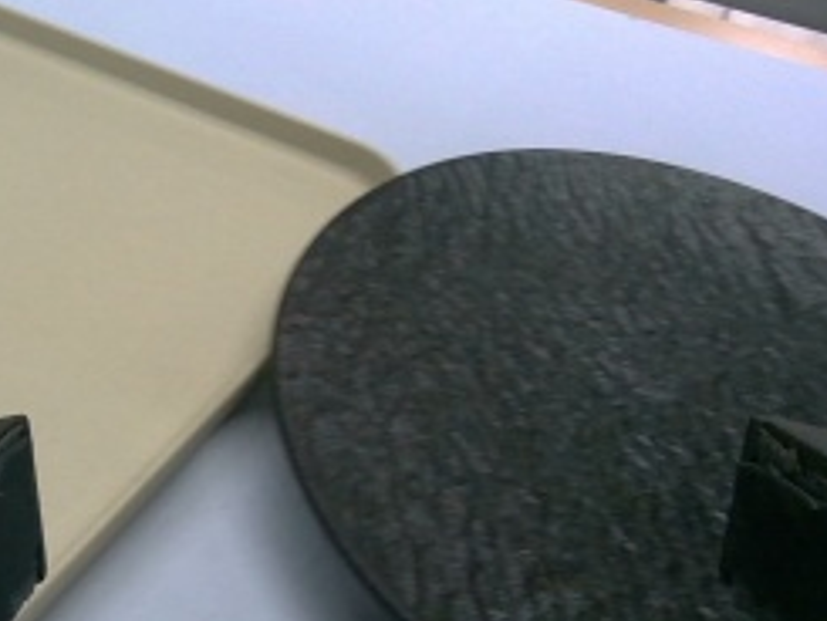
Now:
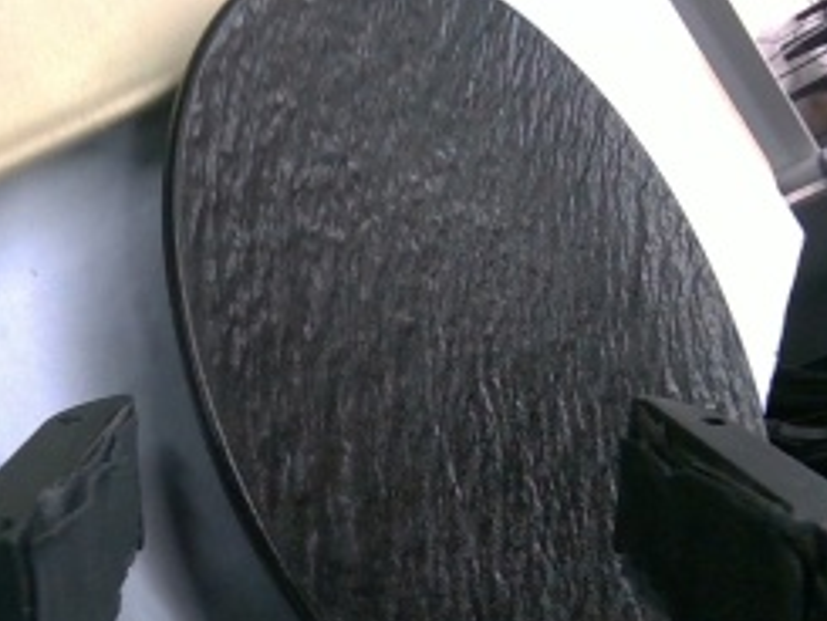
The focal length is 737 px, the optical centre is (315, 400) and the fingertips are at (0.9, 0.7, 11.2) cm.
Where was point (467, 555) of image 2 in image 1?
[657, 602]
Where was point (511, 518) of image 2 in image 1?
[706, 553]
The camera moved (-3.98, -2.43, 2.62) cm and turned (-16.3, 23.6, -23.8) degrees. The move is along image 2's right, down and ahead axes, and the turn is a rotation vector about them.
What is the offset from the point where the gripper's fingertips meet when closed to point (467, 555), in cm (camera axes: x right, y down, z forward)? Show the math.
Match in image 1: (657, 602)
Lens distortion: small
With the camera's turn undone = (657, 602) rotated by (16.3, -23.6, 23.8) degrees = (276, 430)
Disparity in x = 276 - 467 = -191 px
Pixels from centre = 276 - 315 = -39 px
Depth = (focal length * move right - pixels from centre * move ahead) / disparity = (737 * (-3.98) - (-39) * 2.62) / (-191) = (-2933.26 - (-102.18)) / (-191) = -2831.08 / (-191) = 14.8 cm
Right of the camera = (x - centre x) * depth / focal length = (467 - 315) * 14.8 / 737 = 3.1 cm
Down from the camera = (y - centre y) * depth / focal length = (555 - 400) * 14.8 / 737 = 3.1 cm
From the fingertips = (right, down, depth) - fingertips = (3.1, 3.1, 14.8) - (0.9, 0.7, 11.2) = (2.2, 2.4, 3.6) cm
Would the fingertips close on that exact spot? no
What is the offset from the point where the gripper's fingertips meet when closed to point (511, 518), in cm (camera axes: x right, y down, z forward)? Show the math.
Match in image 1: (706, 553)
Lens distortion: small
With the camera's turn undone = (706, 553) rotated by (16.3, -23.6, 23.8) degrees = (331, 406)
Disparity in x = 331 - 511 = -180 px
Pixels from centre = 331 - 315 = 16 px
Depth = (focal length * move right - pixels from centre * move ahead) / disparity = (737 * (-3.98) - 16 * 2.62) / (-180) = (-2933.26 - 41.92) / (-180) = -2975.18 / (-180) = 16.5 cm
Right of the camera = (x - centre x) * depth / focal length = (511 - 315) * 16.5 / 737 = 4.4 cm
Down from the camera = (y - centre y) * depth / focal length = (518 - 400) * 16.5 / 737 = 2.6 cm
From the fingertips = (right, down, depth) - fingertips = (4.4, 2.6, 16.5) - (0.9, 0.7, 11.2) = (3.5, 1.9, 5.3) cm
Would the fingertips close on that exact spot? no
